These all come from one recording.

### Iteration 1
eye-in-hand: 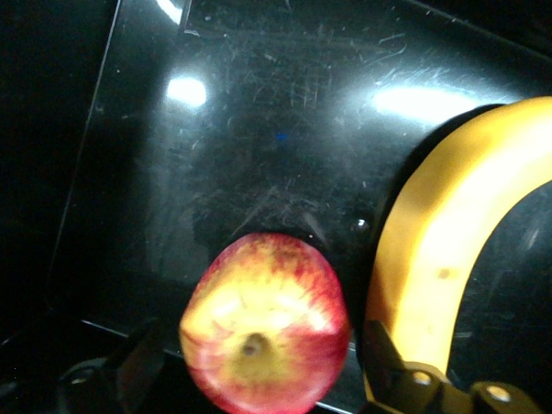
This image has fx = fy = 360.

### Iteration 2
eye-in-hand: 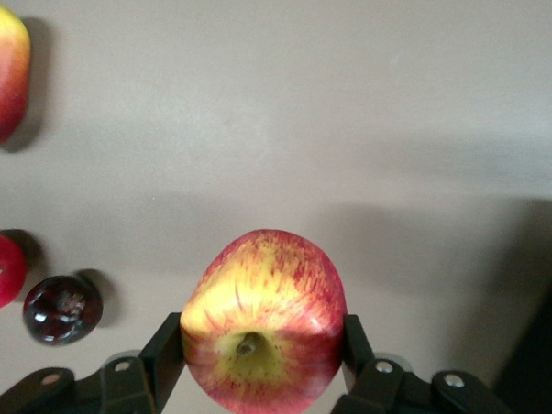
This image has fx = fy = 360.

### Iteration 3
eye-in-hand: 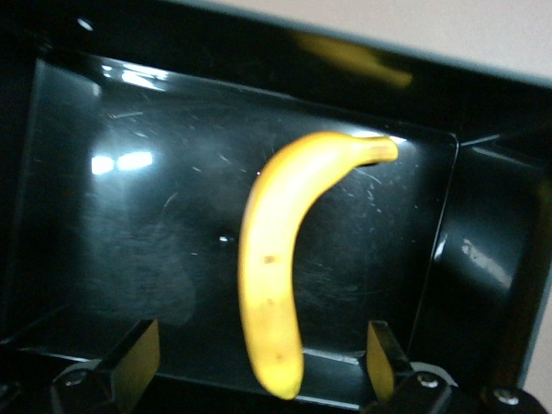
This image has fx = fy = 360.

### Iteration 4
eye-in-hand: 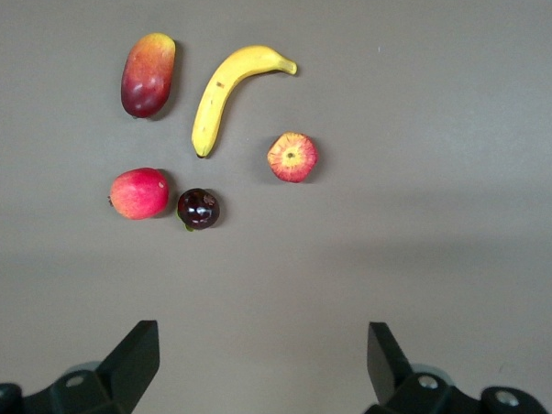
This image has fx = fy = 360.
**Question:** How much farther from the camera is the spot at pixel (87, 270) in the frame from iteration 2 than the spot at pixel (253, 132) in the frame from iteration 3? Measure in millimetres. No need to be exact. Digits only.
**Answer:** 93

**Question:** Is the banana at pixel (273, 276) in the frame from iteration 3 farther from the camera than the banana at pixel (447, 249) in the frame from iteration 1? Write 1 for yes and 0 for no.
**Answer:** 1

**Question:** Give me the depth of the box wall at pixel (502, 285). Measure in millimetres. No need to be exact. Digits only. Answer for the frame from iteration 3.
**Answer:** 193

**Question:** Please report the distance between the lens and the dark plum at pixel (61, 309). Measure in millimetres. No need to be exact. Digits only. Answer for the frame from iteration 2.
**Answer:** 300

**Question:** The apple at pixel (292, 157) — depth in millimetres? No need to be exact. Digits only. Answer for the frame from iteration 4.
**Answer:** 475

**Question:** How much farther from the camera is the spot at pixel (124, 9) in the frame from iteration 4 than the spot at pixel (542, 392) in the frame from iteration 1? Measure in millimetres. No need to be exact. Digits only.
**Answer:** 333

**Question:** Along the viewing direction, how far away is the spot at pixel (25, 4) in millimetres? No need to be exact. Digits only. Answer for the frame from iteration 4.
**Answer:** 542

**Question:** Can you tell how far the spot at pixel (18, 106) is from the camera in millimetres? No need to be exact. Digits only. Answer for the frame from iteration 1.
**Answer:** 140

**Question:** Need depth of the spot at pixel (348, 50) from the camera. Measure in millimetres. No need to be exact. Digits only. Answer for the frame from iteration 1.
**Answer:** 168

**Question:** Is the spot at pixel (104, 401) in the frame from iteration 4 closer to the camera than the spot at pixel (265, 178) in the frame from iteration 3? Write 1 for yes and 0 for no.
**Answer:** 1

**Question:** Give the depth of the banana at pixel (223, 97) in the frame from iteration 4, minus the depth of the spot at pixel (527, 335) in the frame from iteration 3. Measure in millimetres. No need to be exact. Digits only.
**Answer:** 333

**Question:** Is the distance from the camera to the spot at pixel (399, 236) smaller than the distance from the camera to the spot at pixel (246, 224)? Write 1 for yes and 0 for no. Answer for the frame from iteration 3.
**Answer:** 0

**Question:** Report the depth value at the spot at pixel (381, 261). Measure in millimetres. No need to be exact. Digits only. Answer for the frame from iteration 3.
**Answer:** 259

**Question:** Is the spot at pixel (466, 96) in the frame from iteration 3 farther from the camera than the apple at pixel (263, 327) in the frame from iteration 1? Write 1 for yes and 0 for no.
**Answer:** 1

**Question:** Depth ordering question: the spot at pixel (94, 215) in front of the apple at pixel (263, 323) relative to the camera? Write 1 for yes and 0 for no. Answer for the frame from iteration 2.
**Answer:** 0

